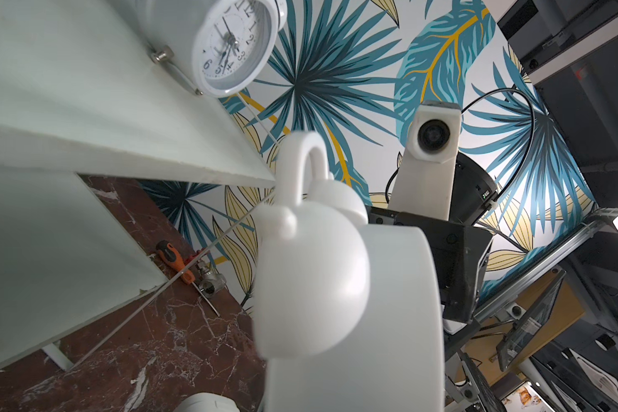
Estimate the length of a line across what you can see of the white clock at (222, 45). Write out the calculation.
Physical size ≈ 8.6 cm
Endpoints: (151, 45), (273, 45)
Size in pixels = 273 − 151 = 122 px
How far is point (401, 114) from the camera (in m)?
0.720
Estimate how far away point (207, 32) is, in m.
0.176
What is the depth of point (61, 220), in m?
0.260
